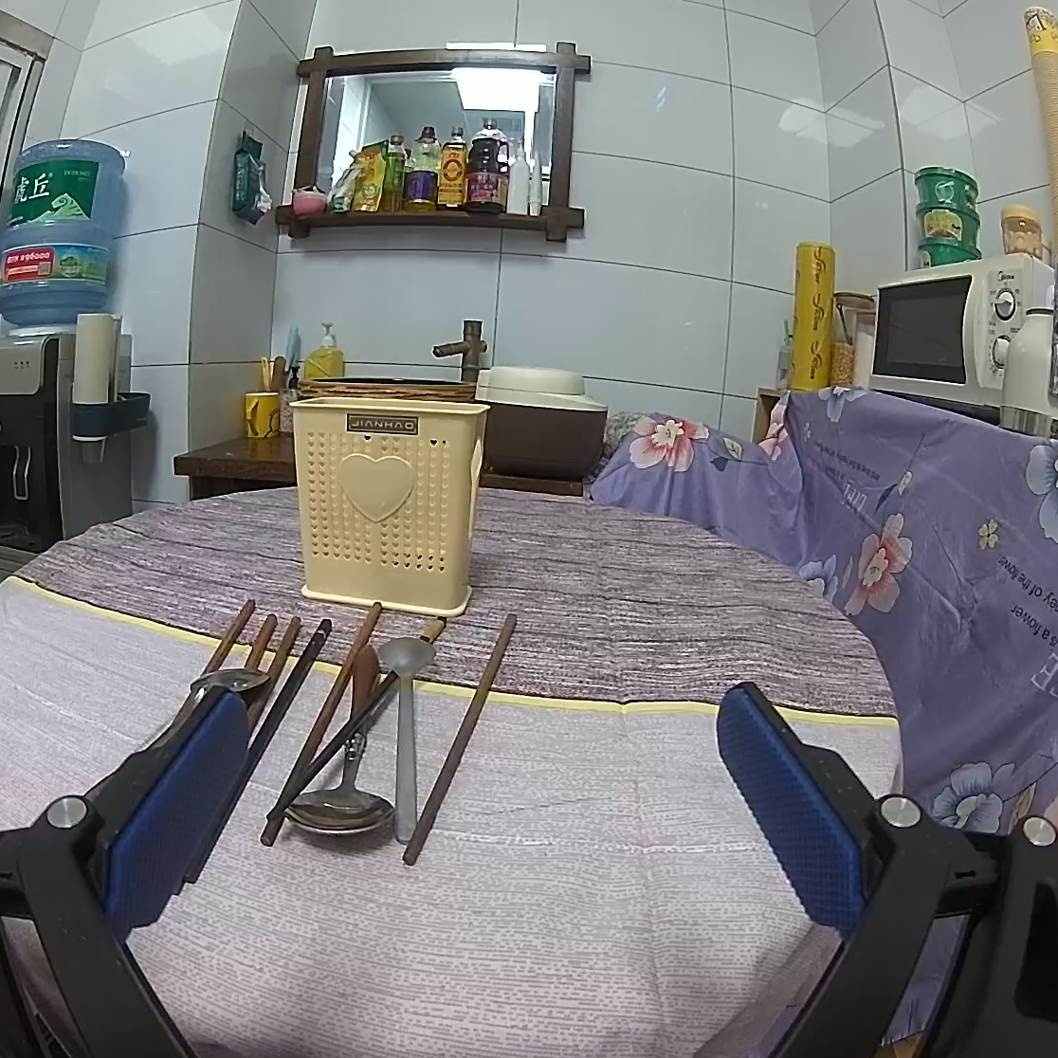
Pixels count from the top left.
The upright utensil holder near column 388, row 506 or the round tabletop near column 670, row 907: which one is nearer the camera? the round tabletop
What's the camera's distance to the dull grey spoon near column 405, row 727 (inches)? roughly 11.6in
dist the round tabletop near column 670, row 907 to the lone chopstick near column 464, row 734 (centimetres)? roughly 14.4cm
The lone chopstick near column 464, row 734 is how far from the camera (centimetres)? roughly 29.3cm
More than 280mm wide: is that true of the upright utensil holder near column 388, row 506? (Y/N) N
